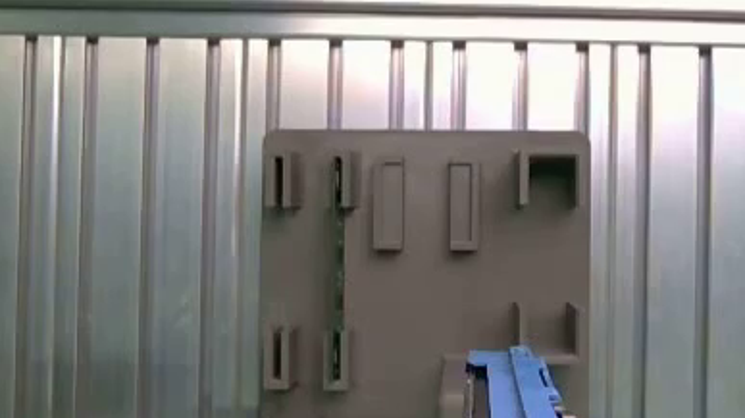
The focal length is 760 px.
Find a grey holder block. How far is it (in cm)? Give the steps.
Position in the image: (418, 293)
Endpoints: (261, 304), (588, 307)
Span in pixels = √((588 − 261)² + (307 − 304)²) = 327 px
Actual span ≈ 20.6 cm
Depth = focal length × actual span ÷ span in pixels = 760 × 20.6 ÷ 327 = 47.9 cm
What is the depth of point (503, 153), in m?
0.48
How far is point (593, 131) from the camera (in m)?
0.49
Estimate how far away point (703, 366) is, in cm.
49.0
